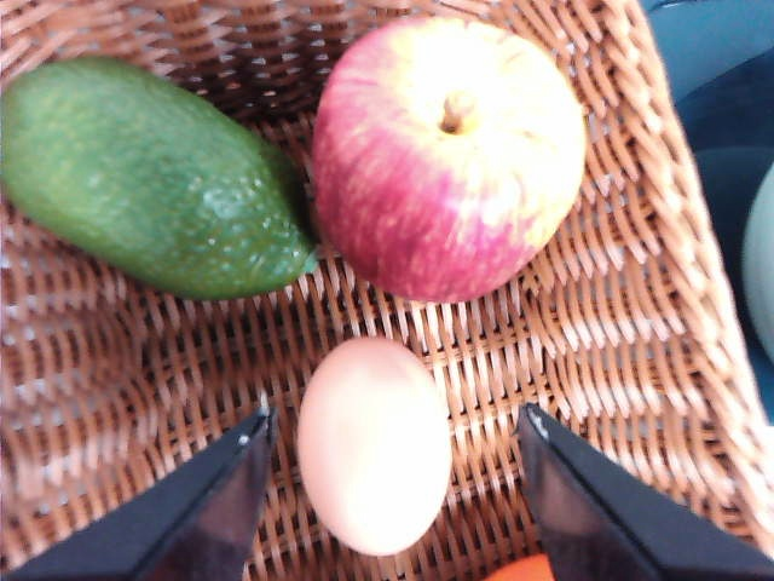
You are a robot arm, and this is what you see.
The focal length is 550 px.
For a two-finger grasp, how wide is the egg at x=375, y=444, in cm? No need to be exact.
~4 cm.
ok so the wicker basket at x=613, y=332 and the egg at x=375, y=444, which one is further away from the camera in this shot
The wicker basket.
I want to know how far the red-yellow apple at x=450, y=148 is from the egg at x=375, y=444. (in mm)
~77 mm.
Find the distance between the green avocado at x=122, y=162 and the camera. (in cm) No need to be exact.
~13 cm.
